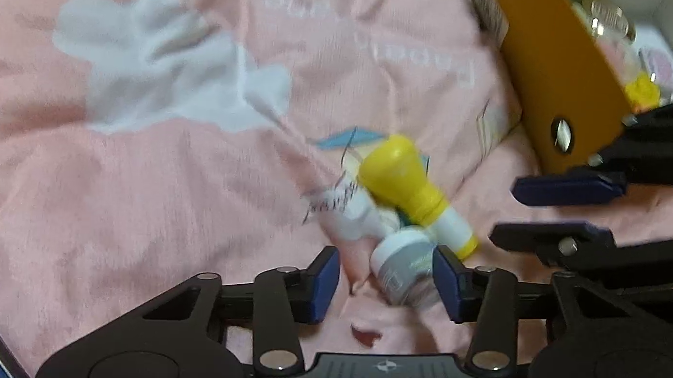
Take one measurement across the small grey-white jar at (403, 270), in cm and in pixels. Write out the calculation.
Actual span ≈ 4.3 cm
Edge pixels: (401, 229), (406, 306)
Span in the image = √((406 - 401)² + (306 - 229)²) = 77 px
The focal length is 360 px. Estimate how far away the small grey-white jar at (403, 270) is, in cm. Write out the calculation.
Distance = focal length · actual span / span in the image = 360 · 4.3 / 77 = 20.1 cm
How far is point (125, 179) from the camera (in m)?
0.11
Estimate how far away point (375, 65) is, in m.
0.24
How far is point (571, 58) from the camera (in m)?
0.20
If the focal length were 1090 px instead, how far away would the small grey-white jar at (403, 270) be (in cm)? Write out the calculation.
Distance = focal length · actual span / span in the image = 1090 · 4.3 / 77 = 60.9 cm
